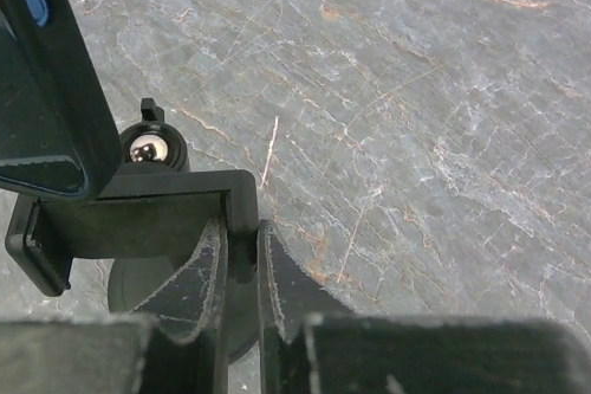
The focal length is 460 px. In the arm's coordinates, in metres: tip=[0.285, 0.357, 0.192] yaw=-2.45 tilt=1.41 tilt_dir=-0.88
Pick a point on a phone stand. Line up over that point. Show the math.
Phone stand: at (150, 215)
Spot straight below the gripper: (246, 233)
Offset right in the image: about -0.032 m
Offset up in the image: about 0.008 m
Image right, in the arm's axes = (cos(yaw), sin(yaw)) = (cos(-2.45), sin(-2.45)) = (-0.770, -0.638)
Image up, in the arm's axes = (-sin(yaw), cos(yaw)) = (0.638, -0.770)
Move = offset right * image right + offset up * image up = -0.032 * (-0.770, -0.638) + 0.008 * (0.638, -0.770) = (0.030, 0.014) m
Target = tip + move = (0.285, 0.357) + (0.030, 0.014) = (0.315, 0.371) m
Length of the move = sqrt(0.030^2 + 0.014^2) = 0.033 m
Already lined up (within 0.02 m)? 0.033 >= 0.02, so no
